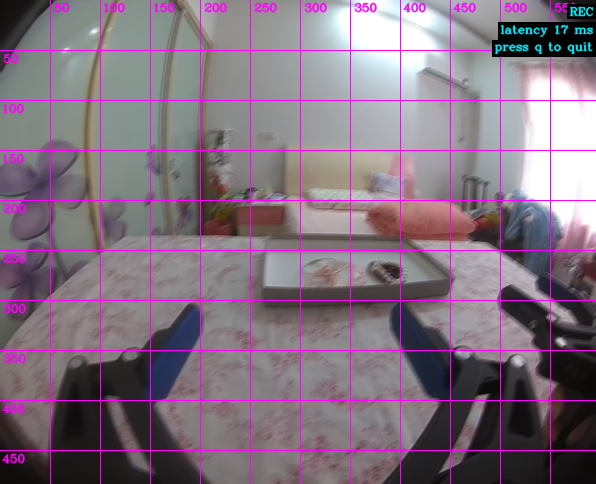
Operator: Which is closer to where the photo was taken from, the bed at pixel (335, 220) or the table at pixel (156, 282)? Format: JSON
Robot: {"result": "table"}
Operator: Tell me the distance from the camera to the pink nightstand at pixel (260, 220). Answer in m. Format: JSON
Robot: {"result_m": 2.141}
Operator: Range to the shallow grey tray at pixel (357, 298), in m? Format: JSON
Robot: {"result_m": 0.319}
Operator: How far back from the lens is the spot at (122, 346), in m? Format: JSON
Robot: {"result_m": 0.202}
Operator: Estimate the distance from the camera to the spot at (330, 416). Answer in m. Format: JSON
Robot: {"result_m": 0.164}
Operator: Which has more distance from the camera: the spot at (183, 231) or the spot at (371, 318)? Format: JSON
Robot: {"result": "spot at (183, 231)"}
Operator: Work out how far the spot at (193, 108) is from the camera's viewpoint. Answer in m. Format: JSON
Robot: {"result_m": 1.730}
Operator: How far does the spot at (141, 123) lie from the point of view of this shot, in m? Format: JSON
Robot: {"result_m": 0.996}
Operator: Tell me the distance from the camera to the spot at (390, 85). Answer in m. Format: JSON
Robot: {"result_m": 2.055}
